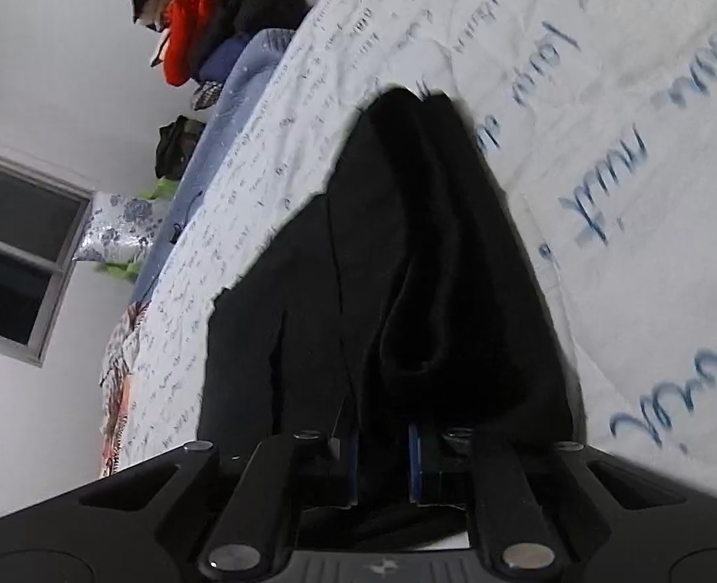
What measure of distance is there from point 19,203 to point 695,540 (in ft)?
10.245

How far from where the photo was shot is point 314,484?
88 mm

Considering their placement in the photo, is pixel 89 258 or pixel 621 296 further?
pixel 89 258

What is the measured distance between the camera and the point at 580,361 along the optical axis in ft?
0.372

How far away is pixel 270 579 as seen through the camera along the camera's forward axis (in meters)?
0.054

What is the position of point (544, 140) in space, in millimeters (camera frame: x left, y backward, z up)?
(-59, -147, 48)

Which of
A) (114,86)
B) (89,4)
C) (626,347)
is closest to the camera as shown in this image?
(626,347)

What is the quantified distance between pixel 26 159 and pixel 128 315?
1.871 m

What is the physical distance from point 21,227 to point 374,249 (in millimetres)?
2900

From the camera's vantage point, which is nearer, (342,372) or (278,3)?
(342,372)

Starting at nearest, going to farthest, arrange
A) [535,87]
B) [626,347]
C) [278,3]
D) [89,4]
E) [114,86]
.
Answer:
1. [626,347]
2. [535,87]
3. [278,3]
4. [89,4]
5. [114,86]

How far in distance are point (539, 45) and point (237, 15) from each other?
1.858 metres

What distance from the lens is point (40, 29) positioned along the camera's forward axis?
7.201 feet

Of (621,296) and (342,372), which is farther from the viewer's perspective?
(342,372)

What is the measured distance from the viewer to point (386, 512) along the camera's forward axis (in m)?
0.119

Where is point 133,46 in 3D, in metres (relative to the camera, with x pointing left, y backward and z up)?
(1.279, -2.379, 1.368)

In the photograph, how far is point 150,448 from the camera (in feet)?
1.875

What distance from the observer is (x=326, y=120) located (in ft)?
1.151

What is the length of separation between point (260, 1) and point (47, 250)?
1.761m

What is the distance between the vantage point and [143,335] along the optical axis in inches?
39.74

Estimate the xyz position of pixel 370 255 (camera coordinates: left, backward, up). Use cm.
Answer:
(-0.4, -17.7, 1.3)

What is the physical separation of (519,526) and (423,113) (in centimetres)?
16.3

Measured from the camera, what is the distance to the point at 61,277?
7.799 ft
